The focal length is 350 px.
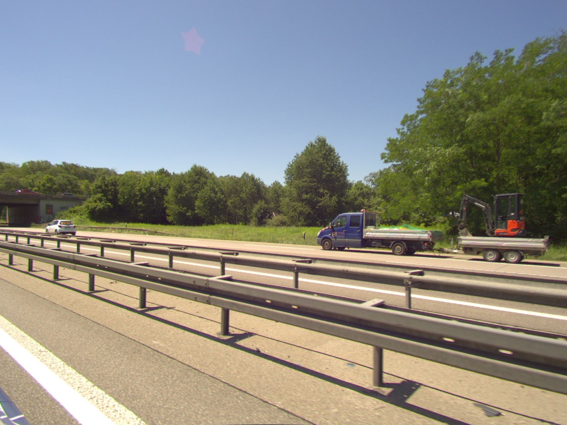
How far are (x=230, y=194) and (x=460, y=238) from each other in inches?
2552

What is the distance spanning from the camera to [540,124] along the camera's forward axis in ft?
71.9

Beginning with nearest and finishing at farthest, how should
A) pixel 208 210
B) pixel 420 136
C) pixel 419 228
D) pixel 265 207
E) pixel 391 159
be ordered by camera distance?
pixel 419 228
pixel 420 136
pixel 391 159
pixel 265 207
pixel 208 210

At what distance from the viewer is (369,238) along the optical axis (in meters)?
19.7

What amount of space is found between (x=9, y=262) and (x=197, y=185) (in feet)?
210

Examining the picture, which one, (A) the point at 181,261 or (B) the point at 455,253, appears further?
(B) the point at 455,253

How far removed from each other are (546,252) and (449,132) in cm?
1544

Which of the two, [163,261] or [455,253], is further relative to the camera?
[455,253]

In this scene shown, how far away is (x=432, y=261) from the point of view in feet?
52.1

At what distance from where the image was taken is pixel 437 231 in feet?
57.5

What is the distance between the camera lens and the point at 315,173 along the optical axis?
2193 inches

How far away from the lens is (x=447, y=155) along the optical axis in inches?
974

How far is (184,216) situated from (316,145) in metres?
34.4

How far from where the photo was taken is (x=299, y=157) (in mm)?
59221

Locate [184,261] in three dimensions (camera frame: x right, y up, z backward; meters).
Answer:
(-3.54, -1.72, -12.53)

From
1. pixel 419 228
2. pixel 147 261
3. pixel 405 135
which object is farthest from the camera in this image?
pixel 405 135

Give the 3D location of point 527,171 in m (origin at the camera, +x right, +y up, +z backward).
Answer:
(17.60, 2.85, -26.36)

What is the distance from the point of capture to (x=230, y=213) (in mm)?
76936

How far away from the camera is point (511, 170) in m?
25.7

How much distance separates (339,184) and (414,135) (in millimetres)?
21918

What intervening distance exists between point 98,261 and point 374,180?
2383cm

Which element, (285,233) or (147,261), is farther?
(285,233)

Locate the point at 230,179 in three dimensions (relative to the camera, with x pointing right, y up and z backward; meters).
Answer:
(-12.00, 7.21, -78.98)
